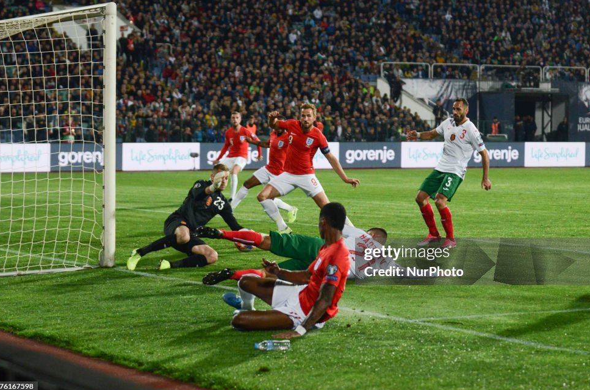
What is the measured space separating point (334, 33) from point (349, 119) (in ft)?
22.6

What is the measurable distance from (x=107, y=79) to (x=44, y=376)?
832 cm

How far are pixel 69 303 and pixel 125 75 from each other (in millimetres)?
26099

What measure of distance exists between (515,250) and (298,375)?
6.65 metres

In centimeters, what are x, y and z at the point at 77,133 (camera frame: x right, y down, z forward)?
(-758, -216, 2861)

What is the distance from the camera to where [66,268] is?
1018 cm

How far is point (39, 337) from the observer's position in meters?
6.69

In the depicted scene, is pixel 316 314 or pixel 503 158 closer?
pixel 316 314

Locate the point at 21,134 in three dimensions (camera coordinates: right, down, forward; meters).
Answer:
(-9.47, -2.10, 28.41)

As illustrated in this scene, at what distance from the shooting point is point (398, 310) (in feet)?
25.2

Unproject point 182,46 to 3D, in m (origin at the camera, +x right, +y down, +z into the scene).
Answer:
(-5.05, -6.68, 36.94)

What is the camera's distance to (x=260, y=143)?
16.1 m

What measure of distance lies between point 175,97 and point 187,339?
1102 inches

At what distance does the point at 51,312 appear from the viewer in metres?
7.63

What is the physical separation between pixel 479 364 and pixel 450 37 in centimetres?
3976

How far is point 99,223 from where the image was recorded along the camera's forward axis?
15.5 meters

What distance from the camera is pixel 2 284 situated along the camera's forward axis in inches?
363

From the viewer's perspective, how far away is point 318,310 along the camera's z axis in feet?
20.4

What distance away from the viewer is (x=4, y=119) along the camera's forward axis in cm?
2915

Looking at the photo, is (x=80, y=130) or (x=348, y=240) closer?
(x=348, y=240)

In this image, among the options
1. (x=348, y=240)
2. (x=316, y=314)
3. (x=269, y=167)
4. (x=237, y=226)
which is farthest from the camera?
(x=269, y=167)

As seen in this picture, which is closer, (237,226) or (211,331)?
(211,331)

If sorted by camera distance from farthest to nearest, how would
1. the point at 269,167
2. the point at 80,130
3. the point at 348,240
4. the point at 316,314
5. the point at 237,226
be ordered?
the point at 80,130 > the point at 269,167 > the point at 237,226 > the point at 348,240 > the point at 316,314
